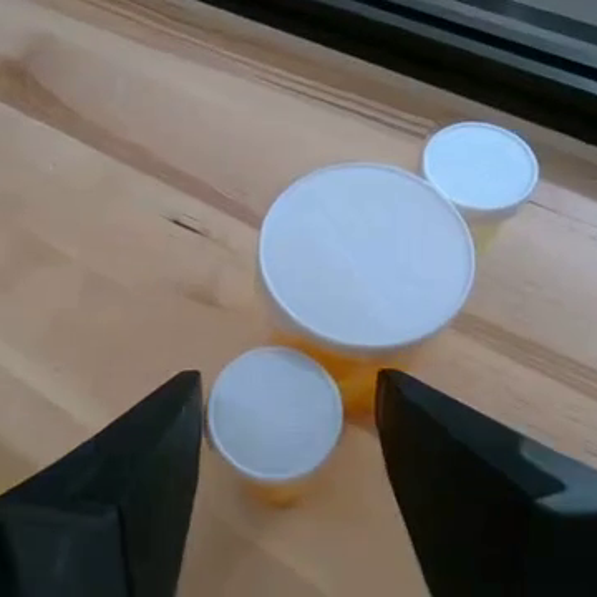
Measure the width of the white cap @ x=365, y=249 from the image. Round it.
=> 0.04 m
